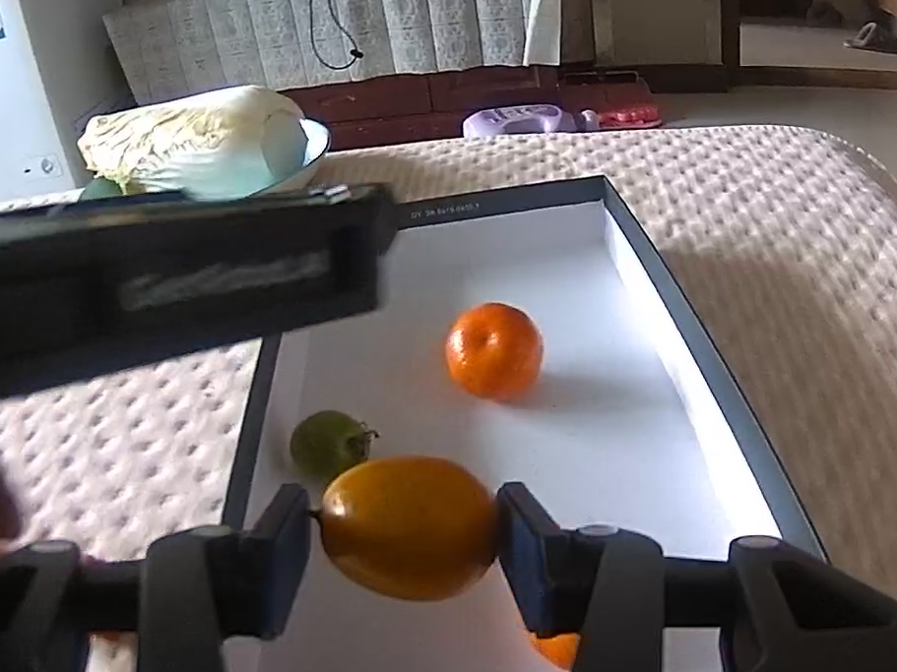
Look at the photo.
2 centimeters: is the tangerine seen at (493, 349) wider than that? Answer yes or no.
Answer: Yes
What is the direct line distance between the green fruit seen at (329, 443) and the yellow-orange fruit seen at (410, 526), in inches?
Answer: 6.0 inches
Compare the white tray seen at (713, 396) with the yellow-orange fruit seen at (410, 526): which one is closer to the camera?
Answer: The yellow-orange fruit
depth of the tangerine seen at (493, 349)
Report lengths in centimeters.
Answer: 29.0 centimeters
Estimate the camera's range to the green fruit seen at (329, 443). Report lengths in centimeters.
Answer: 27.1 centimeters
